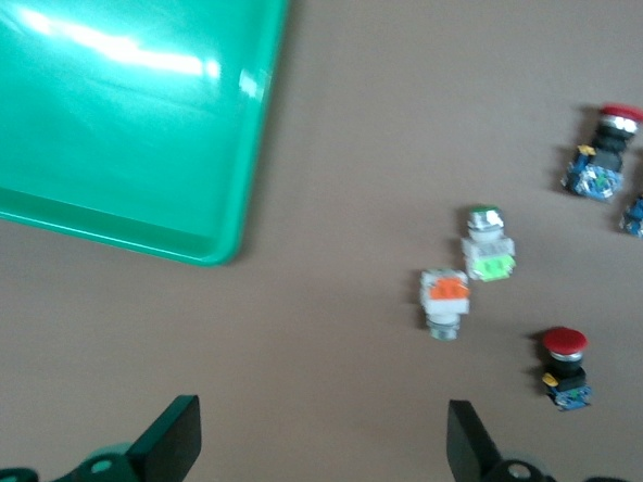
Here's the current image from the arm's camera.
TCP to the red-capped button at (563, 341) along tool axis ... 23.6 centimetres
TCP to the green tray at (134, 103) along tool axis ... 19.7 centimetres
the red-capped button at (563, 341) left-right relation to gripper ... right
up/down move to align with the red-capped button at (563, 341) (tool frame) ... down 3.2 centimetres
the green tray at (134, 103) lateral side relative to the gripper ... left
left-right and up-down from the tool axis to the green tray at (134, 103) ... left 16.9 centimetres / up 17.9 centimetres
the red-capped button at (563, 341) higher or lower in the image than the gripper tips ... higher
